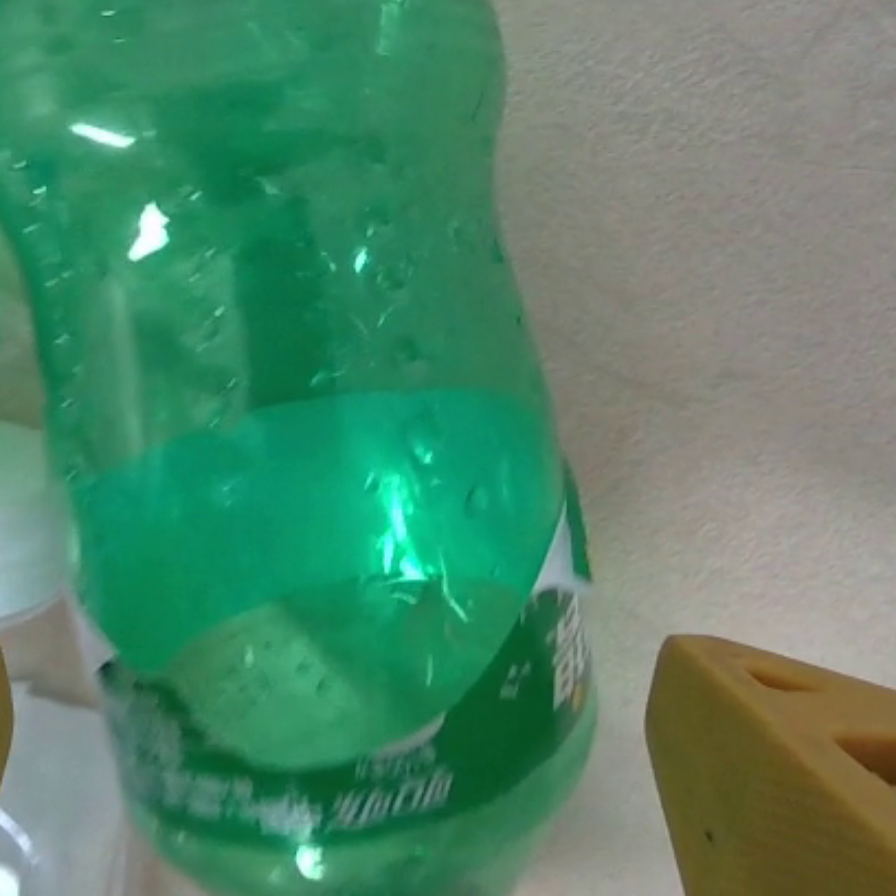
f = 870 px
The lime-print label at pixel (519, 710) is positioned to the gripper's right.
